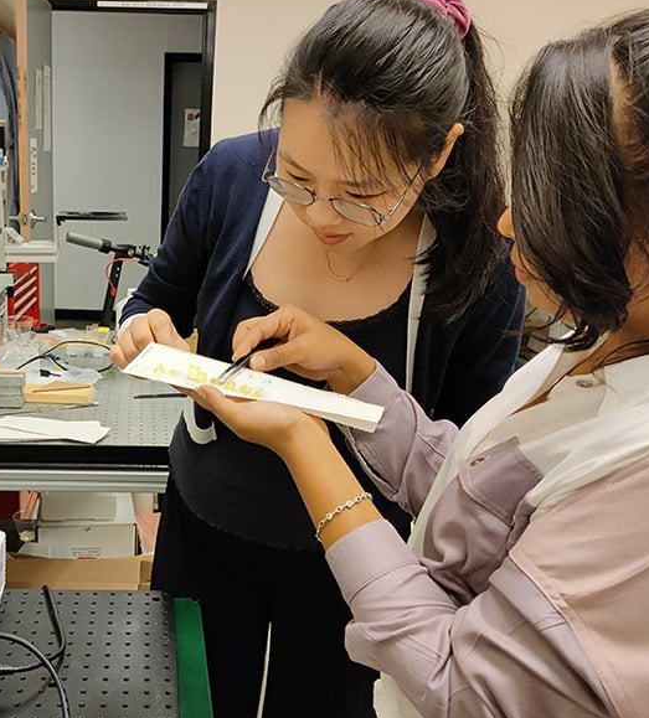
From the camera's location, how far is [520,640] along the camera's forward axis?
1.82 feet

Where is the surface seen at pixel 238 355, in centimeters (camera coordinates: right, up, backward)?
(-11, 0, -99)

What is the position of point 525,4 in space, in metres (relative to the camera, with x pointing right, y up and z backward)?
(0.95, 1.67, -3.47)

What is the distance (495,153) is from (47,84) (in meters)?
3.27

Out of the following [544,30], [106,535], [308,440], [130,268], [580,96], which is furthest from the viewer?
[130,268]

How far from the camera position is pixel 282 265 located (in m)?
1.05

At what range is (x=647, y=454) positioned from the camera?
52 centimetres

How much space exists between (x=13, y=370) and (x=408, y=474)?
126 centimetres

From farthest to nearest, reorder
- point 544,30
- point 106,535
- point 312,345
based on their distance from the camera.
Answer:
point 544,30
point 106,535
point 312,345

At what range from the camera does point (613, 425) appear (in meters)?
0.56

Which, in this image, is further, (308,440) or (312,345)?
(312,345)

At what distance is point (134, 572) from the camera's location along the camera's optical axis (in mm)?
1795

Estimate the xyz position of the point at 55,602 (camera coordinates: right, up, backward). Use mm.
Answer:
(-349, -316, -971)

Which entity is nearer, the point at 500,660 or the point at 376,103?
the point at 500,660

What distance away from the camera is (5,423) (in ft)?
5.21

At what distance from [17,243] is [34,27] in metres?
1.57

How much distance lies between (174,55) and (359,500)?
477 cm

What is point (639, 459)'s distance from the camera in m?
0.52

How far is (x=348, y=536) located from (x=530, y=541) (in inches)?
7.2

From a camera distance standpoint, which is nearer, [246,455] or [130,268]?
[246,455]

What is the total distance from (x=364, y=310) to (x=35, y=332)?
5.45ft

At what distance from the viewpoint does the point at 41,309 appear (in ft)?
12.4

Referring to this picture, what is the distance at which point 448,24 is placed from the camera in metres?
0.87
